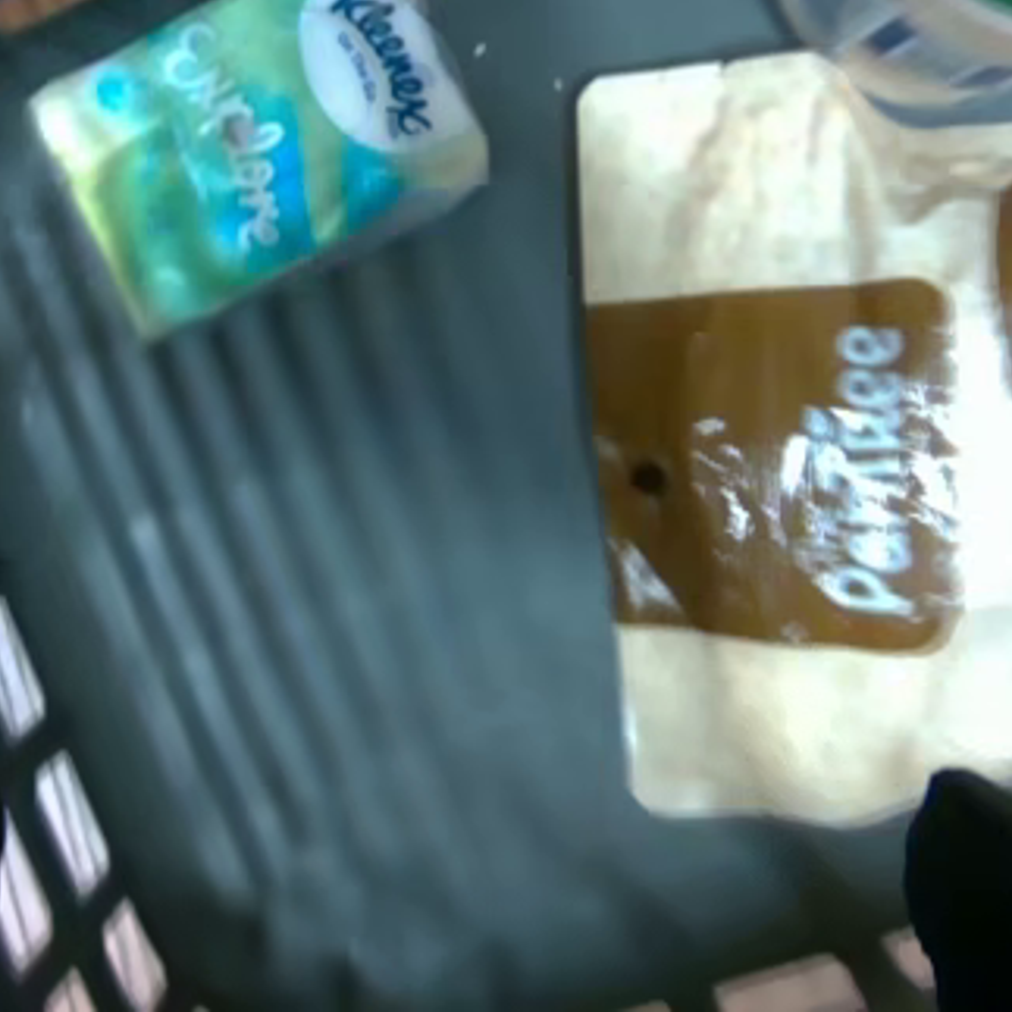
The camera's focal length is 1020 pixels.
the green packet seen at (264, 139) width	4.9cm
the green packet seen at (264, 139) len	7.2cm
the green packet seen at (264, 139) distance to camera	18.2cm
